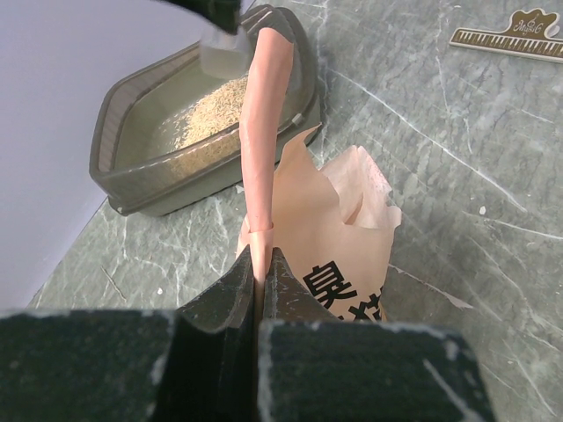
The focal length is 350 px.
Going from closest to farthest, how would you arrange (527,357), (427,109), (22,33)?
1. (527,357)
2. (427,109)
3. (22,33)

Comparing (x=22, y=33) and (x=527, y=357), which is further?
(x=22, y=33)

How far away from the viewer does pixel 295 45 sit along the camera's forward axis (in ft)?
1.429

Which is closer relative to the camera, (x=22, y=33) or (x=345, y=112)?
(x=345, y=112)

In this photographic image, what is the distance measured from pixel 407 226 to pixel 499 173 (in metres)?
0.096

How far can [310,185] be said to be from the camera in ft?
0.549

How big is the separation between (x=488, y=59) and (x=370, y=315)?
0.350m

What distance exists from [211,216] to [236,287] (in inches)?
15.67

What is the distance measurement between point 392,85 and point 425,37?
81 mm

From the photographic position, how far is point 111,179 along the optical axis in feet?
1.478

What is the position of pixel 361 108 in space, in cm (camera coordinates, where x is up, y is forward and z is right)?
(13.3, 43.6, 10.4)

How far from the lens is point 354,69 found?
475 mm

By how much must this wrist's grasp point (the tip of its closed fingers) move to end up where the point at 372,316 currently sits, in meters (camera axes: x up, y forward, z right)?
(-0.037, 0.033, 0.055)

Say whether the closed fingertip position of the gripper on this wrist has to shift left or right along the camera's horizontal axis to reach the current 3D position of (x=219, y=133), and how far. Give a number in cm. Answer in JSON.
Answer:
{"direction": "left", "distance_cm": 6.6}

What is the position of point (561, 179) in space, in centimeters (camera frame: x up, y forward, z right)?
(2.9, 29.2, 24.1)

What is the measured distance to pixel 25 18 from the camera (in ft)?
1.622

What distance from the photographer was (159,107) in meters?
0.629

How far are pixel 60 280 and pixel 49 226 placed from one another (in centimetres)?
10.0

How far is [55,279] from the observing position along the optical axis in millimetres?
611

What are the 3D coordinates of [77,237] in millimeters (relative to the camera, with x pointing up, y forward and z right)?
(-46, 637, -377)

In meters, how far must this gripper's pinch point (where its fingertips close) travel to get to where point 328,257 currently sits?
0.042

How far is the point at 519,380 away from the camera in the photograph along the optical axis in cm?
24.9

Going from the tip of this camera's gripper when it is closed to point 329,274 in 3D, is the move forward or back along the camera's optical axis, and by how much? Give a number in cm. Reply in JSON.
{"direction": "forward", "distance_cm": 2.9}

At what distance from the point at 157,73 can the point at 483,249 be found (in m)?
0.543

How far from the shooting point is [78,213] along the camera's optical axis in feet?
2.113

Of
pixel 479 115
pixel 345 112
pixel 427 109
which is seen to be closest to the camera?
pixel 479 115

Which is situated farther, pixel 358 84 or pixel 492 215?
pixel 358 84
